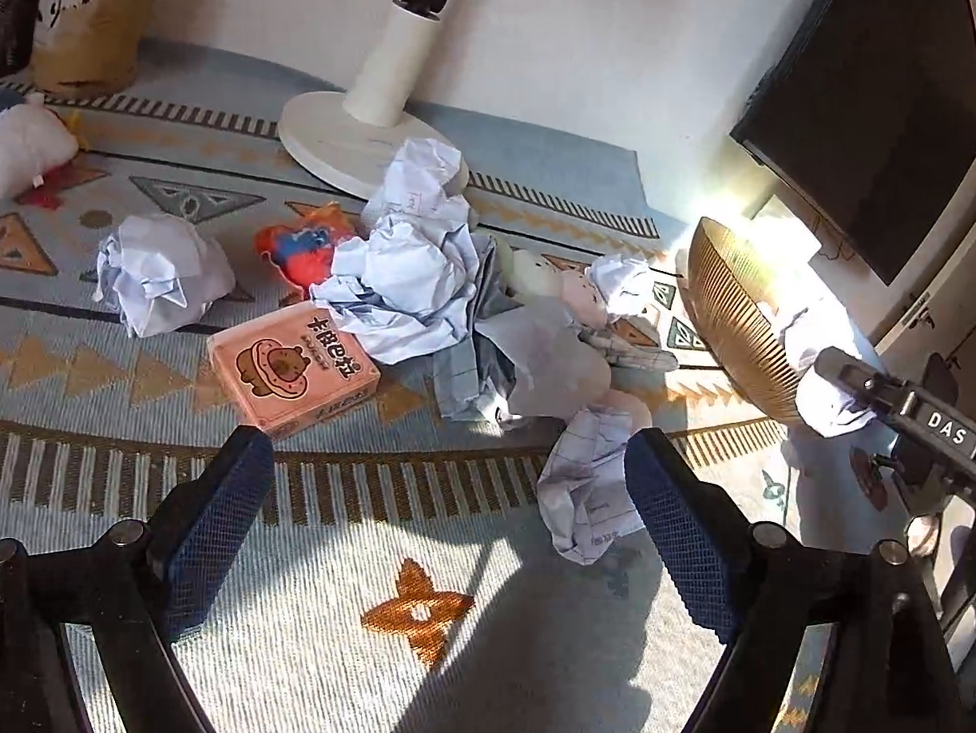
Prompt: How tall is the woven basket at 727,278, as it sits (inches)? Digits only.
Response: 3.2

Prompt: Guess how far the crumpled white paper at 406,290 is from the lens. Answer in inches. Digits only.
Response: 7.2

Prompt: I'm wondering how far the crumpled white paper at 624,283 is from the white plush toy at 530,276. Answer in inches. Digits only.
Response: 3.3

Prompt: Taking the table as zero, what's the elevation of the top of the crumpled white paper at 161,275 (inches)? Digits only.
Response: 1.8

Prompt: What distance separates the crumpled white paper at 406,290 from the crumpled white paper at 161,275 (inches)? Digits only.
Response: 3.6

